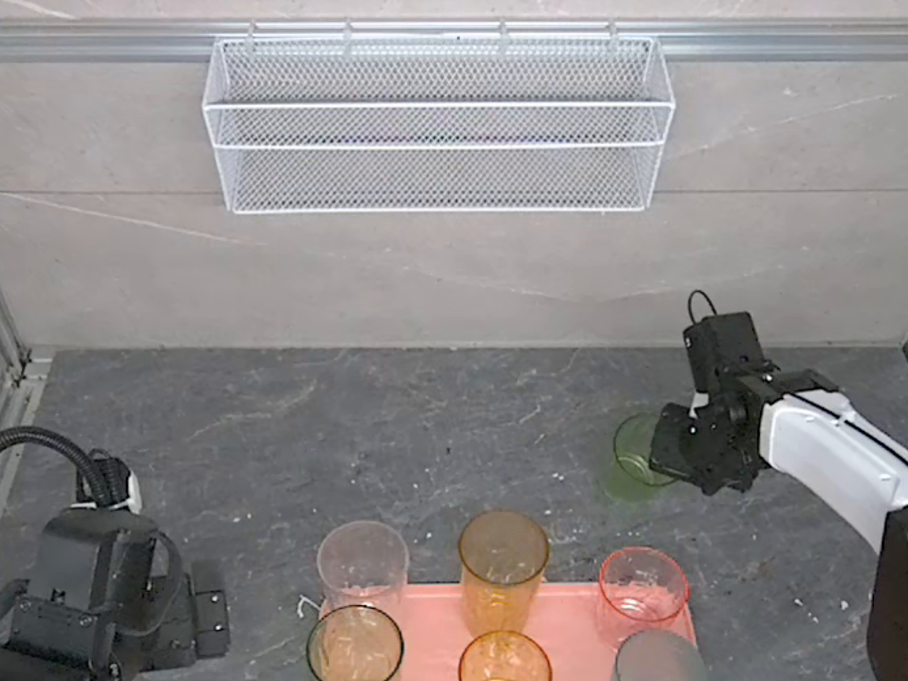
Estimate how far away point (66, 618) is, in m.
0.52
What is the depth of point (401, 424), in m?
1.17
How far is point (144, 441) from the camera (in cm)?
114.6
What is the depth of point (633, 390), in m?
1.20
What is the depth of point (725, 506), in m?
1.09
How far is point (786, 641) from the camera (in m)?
0.98
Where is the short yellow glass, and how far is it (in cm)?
(498, 664), 91.0 cm
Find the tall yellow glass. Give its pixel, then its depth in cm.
(511, 553), 87.4 cm
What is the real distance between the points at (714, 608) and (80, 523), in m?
0.70
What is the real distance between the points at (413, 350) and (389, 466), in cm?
19.2
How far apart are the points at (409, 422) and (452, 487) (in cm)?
11.0
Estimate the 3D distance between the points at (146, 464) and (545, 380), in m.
0.50
